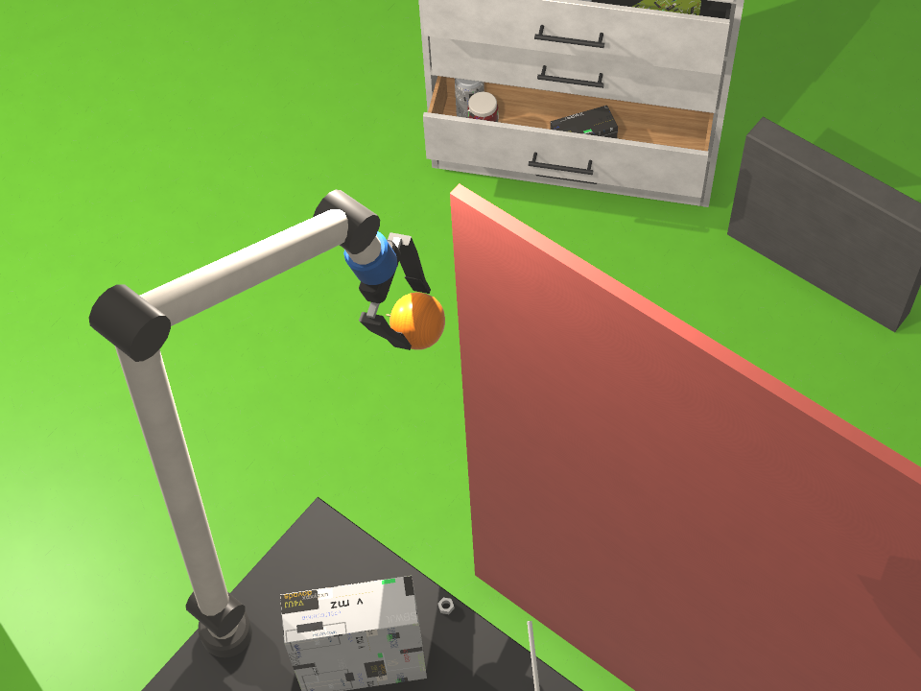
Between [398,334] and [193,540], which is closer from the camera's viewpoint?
[193,540]

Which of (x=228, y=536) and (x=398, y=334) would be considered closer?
(x=398, y=334)

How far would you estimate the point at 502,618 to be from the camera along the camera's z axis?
312.6cm

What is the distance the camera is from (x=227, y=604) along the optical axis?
2027 mm

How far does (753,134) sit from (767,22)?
758mm

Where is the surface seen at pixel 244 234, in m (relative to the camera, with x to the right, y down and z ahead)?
(-0.502, -0.257, 3.635)

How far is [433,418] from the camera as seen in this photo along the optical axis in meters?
3.366

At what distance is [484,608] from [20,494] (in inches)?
39.88

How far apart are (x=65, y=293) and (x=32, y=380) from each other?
0.764 ft

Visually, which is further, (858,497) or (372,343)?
(372,343)

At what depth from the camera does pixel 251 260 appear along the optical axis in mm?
1629

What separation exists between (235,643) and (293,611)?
196 millimetres

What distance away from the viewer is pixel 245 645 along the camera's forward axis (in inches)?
83.09

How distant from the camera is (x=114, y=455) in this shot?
10.979ft

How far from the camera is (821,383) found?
11.087ft

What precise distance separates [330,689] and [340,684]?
19 millimetres

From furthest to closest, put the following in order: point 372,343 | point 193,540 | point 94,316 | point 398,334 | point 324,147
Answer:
1. point 324,147
2. point 372,343
3. point 398,334
4. point 193,540
5. point 94,316

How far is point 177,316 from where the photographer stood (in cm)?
153.2

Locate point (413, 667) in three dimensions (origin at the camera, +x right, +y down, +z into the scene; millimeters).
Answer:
(-61, 421, 2048)

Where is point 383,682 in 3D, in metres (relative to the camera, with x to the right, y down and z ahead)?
(-0.103, 0.448, 2.081)

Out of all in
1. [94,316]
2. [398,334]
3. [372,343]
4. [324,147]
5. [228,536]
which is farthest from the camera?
[324,147]

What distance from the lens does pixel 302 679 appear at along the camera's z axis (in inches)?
79.73

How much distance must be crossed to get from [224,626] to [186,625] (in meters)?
1.154
